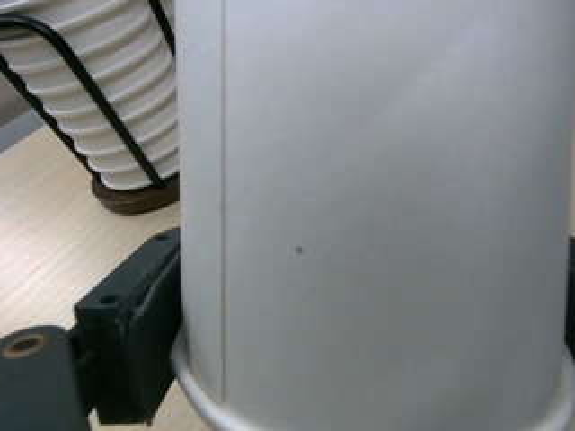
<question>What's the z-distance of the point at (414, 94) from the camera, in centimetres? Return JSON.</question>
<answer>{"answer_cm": 4.7}</answer>
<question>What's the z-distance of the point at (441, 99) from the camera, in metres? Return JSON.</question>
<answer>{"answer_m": 0.047}</answer>
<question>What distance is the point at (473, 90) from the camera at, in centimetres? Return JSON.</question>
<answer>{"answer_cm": 4.7}</answer>
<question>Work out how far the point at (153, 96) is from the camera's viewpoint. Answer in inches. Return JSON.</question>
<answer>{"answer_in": 9.3}</answer>
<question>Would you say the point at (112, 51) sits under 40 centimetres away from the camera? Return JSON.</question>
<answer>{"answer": true}</answer>
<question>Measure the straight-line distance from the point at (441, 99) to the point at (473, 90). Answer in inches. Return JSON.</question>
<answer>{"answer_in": 0.2}</answer>
